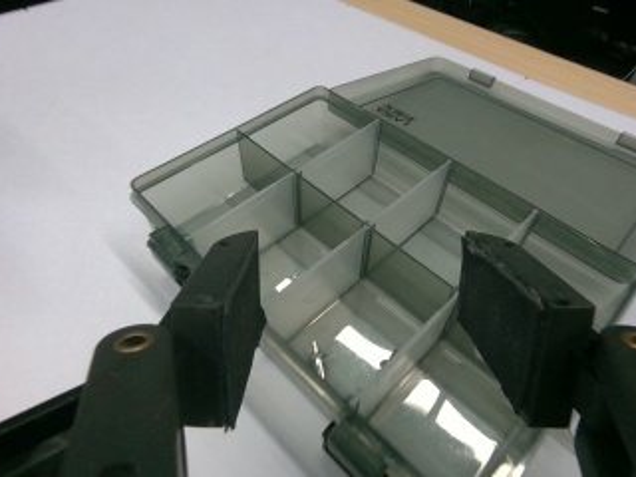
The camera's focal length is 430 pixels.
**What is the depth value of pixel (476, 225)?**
about 9.6 inches

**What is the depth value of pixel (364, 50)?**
about 14.9 inches

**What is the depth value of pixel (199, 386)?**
about 2.9 inches

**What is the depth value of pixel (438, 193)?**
about 9.0 inches

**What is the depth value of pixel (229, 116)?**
about 12.3 inches

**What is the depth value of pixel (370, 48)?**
about 15.0 inches

